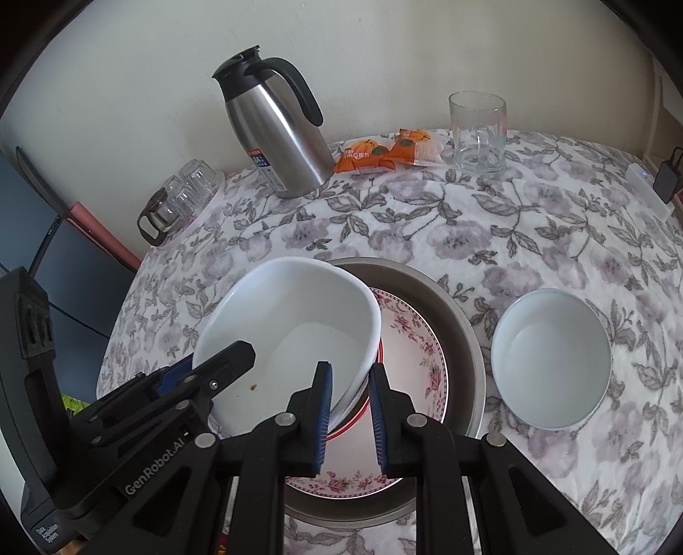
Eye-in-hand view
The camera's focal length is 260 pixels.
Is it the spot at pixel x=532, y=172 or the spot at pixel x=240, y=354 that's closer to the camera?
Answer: The spot at pixel x=240, y=354.
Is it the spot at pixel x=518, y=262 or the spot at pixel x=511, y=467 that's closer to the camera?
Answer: The spot at pixel x=511, y=467.
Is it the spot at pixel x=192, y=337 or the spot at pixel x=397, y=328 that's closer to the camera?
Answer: The spot at pixel x=397, y=328.
